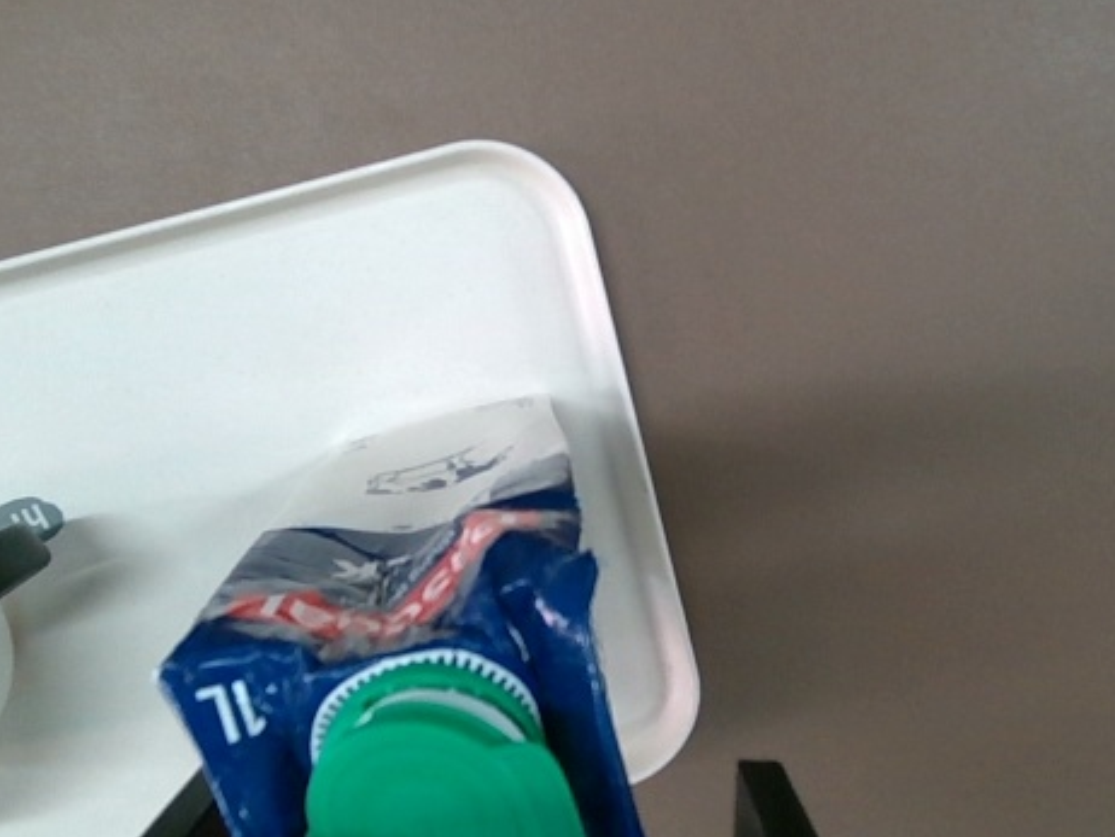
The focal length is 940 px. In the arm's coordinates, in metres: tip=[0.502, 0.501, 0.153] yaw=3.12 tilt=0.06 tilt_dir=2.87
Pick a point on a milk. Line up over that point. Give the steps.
Milk: at (430, 753)
Going straight down, the gripper lands at: (504, 794)
Error right in the image ≈ -0.009 m
Error up in the image ≈ 0.031 m
Image right, in the arm's axes = (cos(yaw), sin(yaw)) = (cos(3.12), sin(3.12)) = (-1.000, 0.022)
Image up, in the arm's axes = (-sin(yaw), cos(yaw)) = (-0.022, -1.000)
Move = error right × image right + error up × image up = -0.009 × (-1.000, 0.022) + 0.031 × (-0.022, -1.000) = (0.008, -0.031) m
New position = tip + move = (0.502, 0.501) + (0.008, -0.031) = (0.510, 0.470) m
Distance to move = √(0.008² + (-0.031)²) = 0.032 m
Lined up before the move (within 0.02 m)? 0.032 ≥ 0.02, so no
